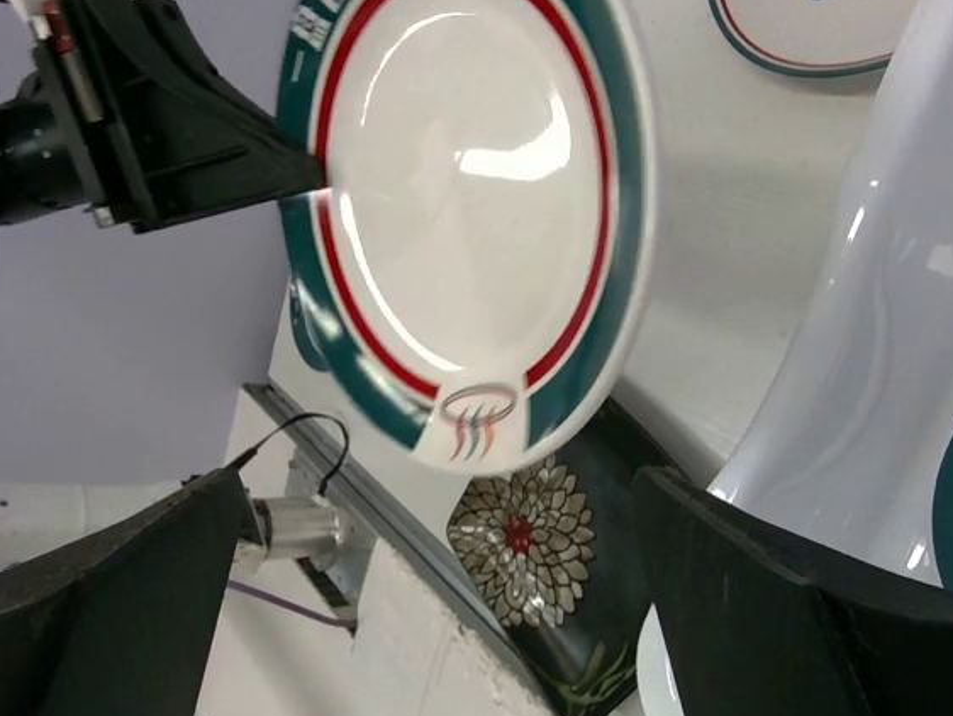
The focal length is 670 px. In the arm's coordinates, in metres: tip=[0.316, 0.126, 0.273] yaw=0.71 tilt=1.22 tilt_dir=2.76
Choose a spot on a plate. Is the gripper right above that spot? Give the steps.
Plate: pixel (470, 100)
Going straight down, the gripper lands at: (752, 476)
Offset right in the picture ≈ -0.034 m
Offset up in the picture ≈ 0.124 m
Picture right, in the arm's axes = (cos(yaw), sin(yaw)) = (cos(0.71), sin(0.71)) = (0.758, 0.652)
Picture up, in the arm's axes = (-sin(yaw), cos(yaw)) = (-0.652, 0.758)
Move = offset right × picture right + offset up × picture up = -0.034 × (0.758, 0.652) + 0.124 × (-0.652, 0.758) = (-0.107, 0.072) m
New position = tip + move = (0.316, 0.126) + (-0.107, 0.072) = (0.209, 0.198) m
Distance to move = √((-0.107)² + 0.072²) = 0.129 m
Lined up (within 0.02 m)? 0.129 ≥ 0.02, so no
